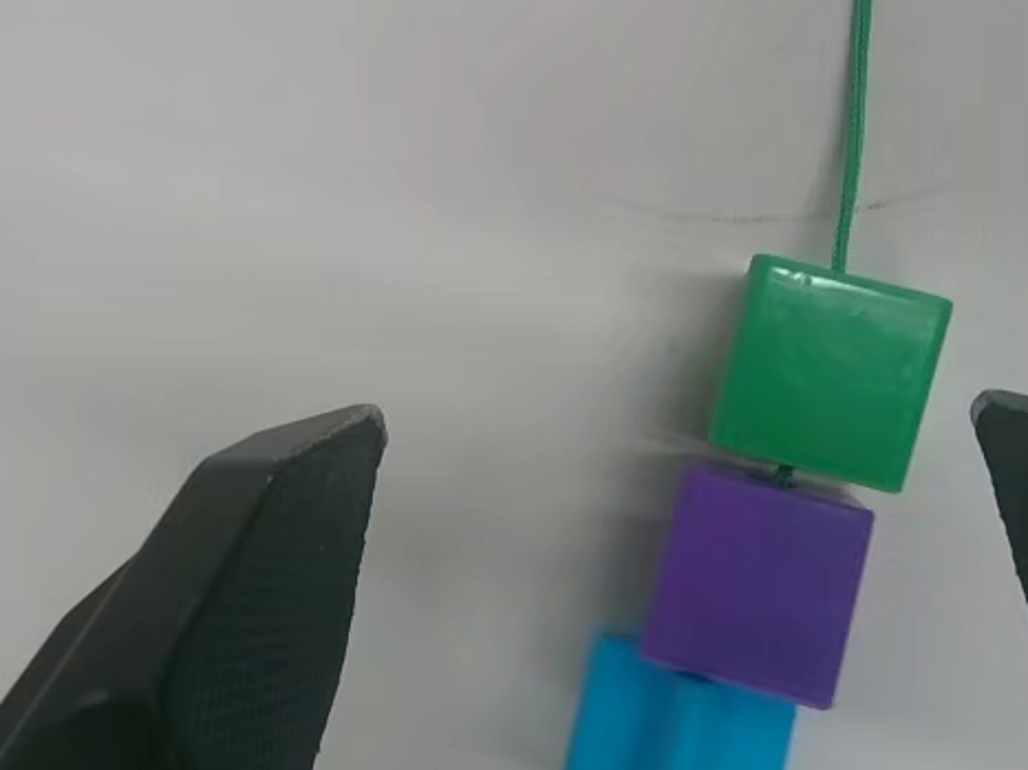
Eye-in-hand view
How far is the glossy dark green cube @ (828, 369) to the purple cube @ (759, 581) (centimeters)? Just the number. 3.2
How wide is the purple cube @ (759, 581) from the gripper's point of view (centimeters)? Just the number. 2.8
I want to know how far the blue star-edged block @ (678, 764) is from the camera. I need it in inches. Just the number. 5.1
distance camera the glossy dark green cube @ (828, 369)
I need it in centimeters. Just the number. 12.5
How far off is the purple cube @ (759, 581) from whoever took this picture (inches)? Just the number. 5.0
